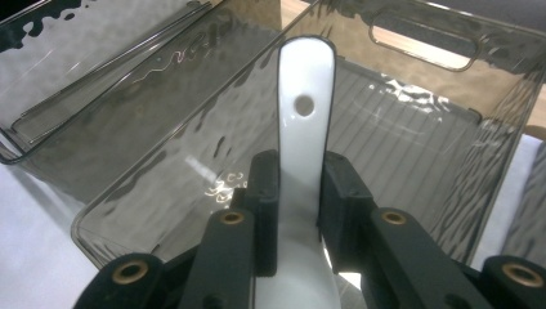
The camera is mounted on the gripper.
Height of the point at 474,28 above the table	6.8 centimeters
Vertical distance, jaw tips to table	9.9 centimeters
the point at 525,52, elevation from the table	6.3 centimeters
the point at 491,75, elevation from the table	3.9 centimeters
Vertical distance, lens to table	19.9 centimeters
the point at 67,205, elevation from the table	0.0 centimeters
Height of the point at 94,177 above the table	2.8 centimeters
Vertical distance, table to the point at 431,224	0.0 centimeters
